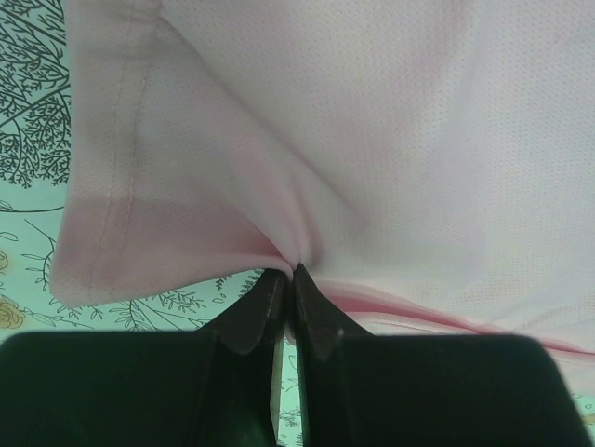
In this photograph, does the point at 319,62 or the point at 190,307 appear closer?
the point at 319,62

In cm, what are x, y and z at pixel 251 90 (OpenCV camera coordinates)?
(-1.1, -4.0, 10.7)

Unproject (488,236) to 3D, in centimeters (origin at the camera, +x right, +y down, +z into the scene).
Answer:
(7.6, 0.3, 13.9)

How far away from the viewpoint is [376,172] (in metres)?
0.123

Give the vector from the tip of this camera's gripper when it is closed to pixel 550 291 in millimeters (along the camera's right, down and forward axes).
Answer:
(114, 10, 7)

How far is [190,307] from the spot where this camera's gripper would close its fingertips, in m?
0.053

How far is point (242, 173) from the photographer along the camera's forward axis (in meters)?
0.124

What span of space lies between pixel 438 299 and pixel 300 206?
79 millimetres

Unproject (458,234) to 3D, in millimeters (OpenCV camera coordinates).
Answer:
(64, 3, 138)

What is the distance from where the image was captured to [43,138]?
11.5cm

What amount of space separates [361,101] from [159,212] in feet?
0.264

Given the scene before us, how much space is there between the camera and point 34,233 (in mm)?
141

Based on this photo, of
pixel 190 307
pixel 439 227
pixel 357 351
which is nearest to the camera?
pixel 357 351

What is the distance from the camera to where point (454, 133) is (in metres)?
0.115

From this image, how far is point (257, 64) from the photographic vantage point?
0.102 metres

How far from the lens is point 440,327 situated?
0.564ft

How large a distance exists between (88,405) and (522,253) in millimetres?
158

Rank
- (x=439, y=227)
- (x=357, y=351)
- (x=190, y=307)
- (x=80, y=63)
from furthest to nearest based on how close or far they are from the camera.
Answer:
(x=190, y=307), (x=439, y=227), (x=80, y=63), (x=357, y=351)

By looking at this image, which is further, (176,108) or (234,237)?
(234,237)

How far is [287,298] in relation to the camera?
0.140 m

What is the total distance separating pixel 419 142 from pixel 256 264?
0.076m

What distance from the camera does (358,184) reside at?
4.94 inches

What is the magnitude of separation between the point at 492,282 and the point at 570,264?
30mm

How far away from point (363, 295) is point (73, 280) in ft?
0.390

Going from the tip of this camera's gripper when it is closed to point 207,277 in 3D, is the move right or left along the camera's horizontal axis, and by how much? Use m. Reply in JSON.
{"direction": "left", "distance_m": 0.033}

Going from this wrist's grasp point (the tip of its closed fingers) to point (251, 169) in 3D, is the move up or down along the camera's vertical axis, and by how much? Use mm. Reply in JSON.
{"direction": "up", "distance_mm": 38}
